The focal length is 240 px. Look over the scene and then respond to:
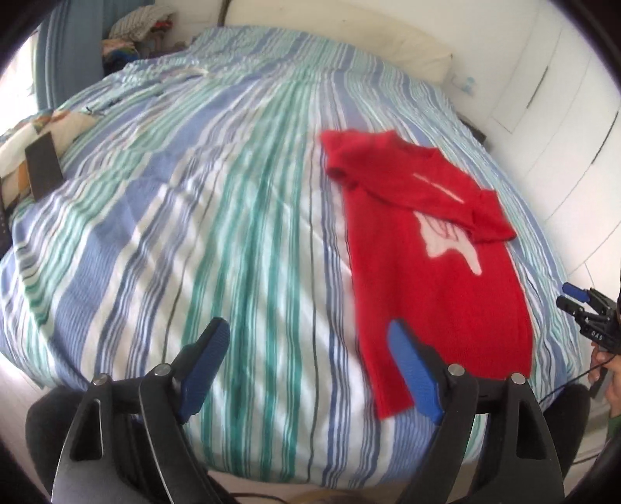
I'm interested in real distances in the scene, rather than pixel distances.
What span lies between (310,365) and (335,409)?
42 mm

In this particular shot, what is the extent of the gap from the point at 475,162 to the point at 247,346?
0.801 m

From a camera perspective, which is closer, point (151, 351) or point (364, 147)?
point (151, 351)

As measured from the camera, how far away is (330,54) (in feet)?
3.303

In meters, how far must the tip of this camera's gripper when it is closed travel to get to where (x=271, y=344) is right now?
0.063

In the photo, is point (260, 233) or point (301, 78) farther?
point (301, 78)

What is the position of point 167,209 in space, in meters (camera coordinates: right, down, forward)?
(-0.152, -0.051, 0.226)

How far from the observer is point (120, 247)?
0.593 ft

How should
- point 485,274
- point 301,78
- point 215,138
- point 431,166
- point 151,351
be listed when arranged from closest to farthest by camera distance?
point 151,351 < point 485,274 < point 215,138 < point 431,166 < point 301,78

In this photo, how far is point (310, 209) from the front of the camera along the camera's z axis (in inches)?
10.80

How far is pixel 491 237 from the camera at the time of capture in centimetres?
33.6

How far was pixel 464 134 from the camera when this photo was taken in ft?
2.683

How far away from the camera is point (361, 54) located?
1054 mm

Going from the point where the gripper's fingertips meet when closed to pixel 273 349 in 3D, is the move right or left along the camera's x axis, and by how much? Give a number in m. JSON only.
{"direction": "left", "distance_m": 0.026}

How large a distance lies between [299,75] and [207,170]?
2.438 ft

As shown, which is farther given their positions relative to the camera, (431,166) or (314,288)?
(431,166)

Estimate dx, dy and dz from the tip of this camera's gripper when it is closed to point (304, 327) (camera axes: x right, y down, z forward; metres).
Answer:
(-0.002, 0.024, 0.061)

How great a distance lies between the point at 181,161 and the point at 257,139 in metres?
0.123

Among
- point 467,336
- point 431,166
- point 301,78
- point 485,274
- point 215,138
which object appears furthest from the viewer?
point 301,78

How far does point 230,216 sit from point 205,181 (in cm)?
6.8

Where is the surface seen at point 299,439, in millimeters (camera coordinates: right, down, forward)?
(-6, 134, 138)

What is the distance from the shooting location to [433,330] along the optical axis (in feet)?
0.687

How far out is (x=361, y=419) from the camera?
15.3 cm

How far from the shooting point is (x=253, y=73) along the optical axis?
619 mm

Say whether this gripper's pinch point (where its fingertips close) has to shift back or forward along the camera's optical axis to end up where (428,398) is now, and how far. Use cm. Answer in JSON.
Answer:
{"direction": "back", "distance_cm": 6.6}

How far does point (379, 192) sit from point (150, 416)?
0.341 m

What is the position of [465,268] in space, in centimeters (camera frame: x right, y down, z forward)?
(21.5, 1.6, 27.5)
